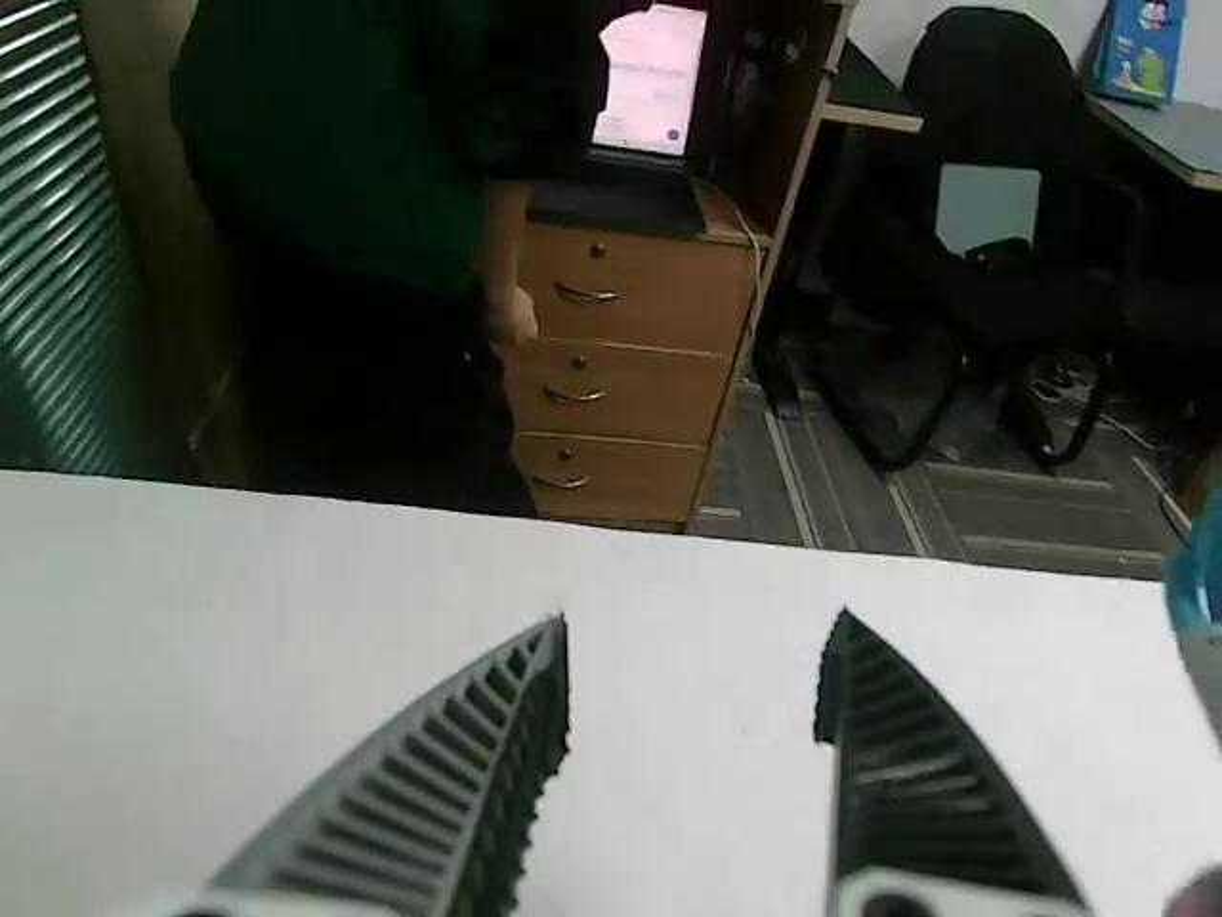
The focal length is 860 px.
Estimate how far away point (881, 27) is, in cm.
162.9
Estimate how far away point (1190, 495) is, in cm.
188.8
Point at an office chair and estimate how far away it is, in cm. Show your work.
Pixel: (993, 230)
Endpoints: (838, 217), (1127, 281)
Size in the image = sqrt((1127 - 838)^2 + (281 - 217)^2) = 296 px
Real size: about 53.5 cm
Depth = focal length * real size / size in the image = 860 * 53.5 / 296 = 155.4 cm
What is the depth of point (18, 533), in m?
0.478
